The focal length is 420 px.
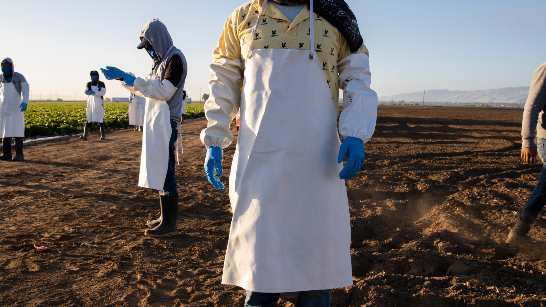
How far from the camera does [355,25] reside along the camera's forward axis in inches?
80.9

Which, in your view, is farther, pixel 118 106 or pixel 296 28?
pixel 118 106

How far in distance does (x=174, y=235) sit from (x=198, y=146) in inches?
318

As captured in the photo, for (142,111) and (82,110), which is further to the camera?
(82,110)

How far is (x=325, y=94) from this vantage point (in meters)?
1.95

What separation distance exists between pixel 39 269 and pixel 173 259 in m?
1.03

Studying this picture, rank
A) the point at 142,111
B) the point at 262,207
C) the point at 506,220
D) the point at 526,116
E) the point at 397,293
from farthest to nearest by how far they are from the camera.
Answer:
the point at 142,111 > the point at 506,220 > the point at 526,116 > the point at 397,293 > the point at 262,207

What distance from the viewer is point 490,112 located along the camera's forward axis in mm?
48187

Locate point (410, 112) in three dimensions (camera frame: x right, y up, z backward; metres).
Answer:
(14.06, 4.21, -42.96)

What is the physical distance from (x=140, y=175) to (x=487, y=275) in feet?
10.3

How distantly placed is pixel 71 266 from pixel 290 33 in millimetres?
2702

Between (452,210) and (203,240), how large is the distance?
3027 millimetres

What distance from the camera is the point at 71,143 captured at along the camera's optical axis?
491 inches

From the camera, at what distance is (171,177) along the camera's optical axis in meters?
4.13

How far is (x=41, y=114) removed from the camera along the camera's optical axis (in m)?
23.8

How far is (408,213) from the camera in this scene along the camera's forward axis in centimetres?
516

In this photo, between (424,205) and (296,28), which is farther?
(424,205)

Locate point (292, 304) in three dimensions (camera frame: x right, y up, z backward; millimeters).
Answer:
(131, -1004, -2824)

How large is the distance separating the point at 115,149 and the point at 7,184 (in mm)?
4888

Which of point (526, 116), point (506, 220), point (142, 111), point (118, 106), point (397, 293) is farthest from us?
point (118, 106)

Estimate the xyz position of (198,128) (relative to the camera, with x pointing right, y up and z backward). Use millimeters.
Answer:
(-3525, 1178, -19903)

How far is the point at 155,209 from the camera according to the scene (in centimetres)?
534

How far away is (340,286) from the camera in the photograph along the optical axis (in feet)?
6.28
